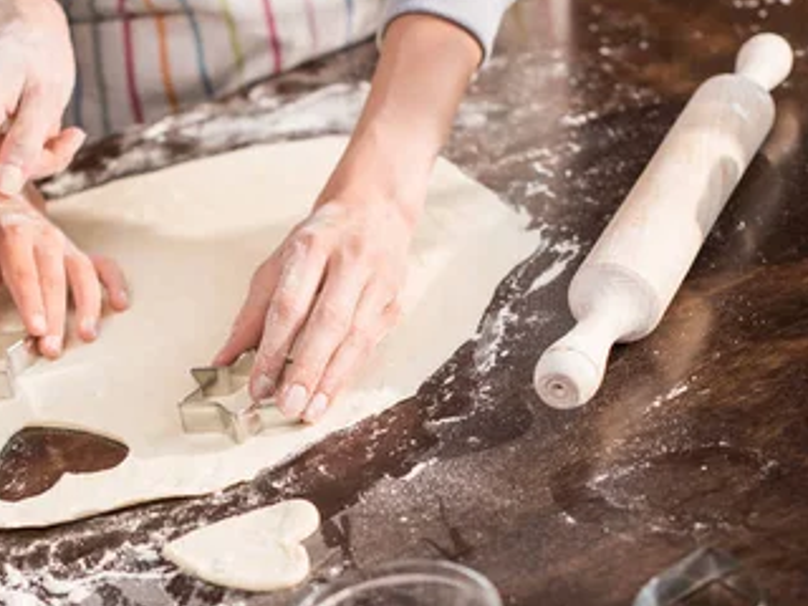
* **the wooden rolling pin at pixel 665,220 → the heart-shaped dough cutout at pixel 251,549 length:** 0.30 m
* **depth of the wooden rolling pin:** 1.29 m
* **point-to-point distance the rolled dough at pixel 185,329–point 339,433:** 0.16 m
